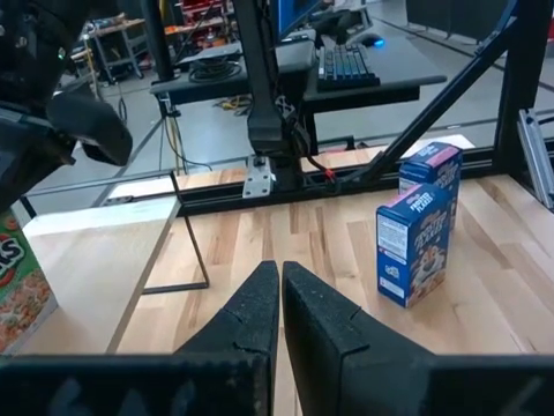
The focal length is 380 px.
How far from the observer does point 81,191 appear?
296.8cm

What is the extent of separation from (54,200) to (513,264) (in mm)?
3201

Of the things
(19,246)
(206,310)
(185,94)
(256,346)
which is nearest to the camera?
(256,346)

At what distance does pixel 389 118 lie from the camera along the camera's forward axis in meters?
2.96

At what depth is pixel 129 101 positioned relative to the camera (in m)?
4.88

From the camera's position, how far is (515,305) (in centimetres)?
42.1

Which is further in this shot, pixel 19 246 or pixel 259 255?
pixel 259 255

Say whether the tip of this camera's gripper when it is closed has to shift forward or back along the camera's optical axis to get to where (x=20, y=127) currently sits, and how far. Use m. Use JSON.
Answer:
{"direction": "forward", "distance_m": 0.111}

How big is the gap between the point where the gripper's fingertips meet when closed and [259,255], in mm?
451

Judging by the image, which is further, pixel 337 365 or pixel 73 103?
pixel 73 103

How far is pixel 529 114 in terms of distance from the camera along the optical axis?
0.59m

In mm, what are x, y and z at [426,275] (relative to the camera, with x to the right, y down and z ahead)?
(166, 76, 433)

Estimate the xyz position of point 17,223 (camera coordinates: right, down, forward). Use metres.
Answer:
(-0.194, 0.012, 0.263)

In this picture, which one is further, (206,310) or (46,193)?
(46,193)

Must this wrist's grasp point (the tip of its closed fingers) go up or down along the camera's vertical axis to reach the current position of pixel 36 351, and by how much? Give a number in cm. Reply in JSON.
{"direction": "down", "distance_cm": 8.7}

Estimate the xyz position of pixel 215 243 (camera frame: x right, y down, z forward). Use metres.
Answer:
(-0.102, 0.057, 0.602)

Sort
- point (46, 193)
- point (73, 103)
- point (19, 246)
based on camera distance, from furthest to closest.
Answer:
point (46, 193)
point (19, 246)
point (73, 103)

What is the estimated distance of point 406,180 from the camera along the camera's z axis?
1.577 ft

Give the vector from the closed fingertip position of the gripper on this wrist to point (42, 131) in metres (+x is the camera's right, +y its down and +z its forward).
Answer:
(-0.149, -0.069, 0.114)

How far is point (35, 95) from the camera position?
243 mm

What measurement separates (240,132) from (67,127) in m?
3.27

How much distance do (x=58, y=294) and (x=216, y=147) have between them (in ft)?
9.77

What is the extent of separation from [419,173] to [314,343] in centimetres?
42.9

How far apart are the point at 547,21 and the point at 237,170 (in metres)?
0.55

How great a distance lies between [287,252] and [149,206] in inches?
8.63

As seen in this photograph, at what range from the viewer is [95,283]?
0.32 m

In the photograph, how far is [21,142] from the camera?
8.84 inches
